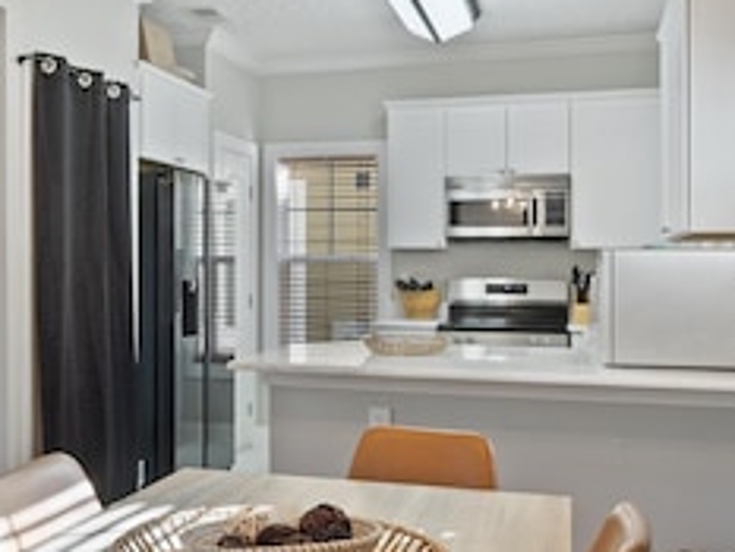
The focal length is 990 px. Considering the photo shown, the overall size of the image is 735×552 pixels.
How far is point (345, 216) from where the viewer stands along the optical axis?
21.2ft

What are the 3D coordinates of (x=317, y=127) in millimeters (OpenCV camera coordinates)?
(-355, -955, 6465)

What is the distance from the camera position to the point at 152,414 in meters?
4.81

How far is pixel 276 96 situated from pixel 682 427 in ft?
13.1

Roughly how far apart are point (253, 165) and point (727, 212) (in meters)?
3.68

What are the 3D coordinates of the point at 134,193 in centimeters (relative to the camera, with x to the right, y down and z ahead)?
(-112, -39, 461)

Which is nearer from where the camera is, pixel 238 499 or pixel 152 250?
pixel 238 499

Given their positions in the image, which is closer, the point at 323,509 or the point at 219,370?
the point at 323,509

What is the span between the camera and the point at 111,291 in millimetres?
4366

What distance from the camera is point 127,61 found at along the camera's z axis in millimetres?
4750

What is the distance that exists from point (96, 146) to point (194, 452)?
1895 millimetres

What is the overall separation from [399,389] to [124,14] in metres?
2.42

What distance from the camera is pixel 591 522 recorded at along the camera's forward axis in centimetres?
342

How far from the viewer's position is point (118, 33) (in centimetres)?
466

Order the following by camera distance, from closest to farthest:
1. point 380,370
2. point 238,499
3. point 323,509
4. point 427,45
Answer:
point 323,509 < point 238,499 < point 380,370 < point 427,45

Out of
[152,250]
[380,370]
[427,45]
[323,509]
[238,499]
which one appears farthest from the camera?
[427,45]

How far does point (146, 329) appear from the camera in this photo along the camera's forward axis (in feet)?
15.6

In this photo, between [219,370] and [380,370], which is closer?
[380,370]

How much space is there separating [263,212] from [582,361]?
3.13 meters

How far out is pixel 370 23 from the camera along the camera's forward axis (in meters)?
5.57

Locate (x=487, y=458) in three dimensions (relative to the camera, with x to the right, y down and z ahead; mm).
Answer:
(288, 459, 2486)

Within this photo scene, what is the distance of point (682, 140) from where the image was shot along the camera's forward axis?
11.5 ft

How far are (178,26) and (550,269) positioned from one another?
2621 mm
